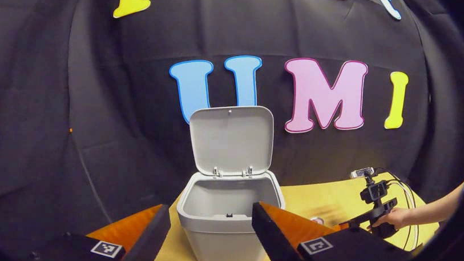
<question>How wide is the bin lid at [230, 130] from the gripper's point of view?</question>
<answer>20.1 cm</answer>
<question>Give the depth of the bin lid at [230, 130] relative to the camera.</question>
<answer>42.5 cm</answer>
